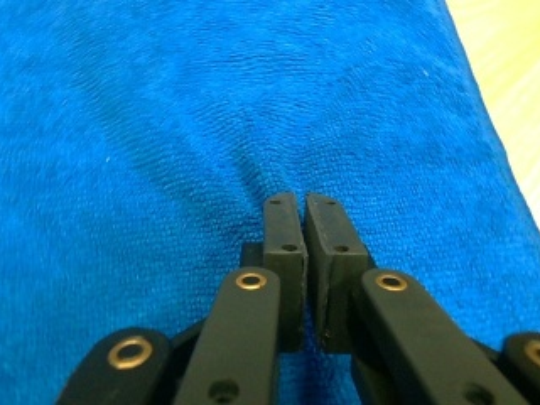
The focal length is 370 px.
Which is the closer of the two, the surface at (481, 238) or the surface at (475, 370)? The surface at (475, 370).
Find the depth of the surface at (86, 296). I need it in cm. About 10.1 centimetres.
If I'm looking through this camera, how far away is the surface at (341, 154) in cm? About 13.1 centimetres.
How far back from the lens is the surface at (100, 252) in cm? About 10.8 centimetres.
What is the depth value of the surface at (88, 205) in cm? About 11.7 centimetres.
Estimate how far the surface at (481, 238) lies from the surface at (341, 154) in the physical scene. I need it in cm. About 5.2 centimetres.
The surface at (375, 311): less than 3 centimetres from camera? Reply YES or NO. NO.
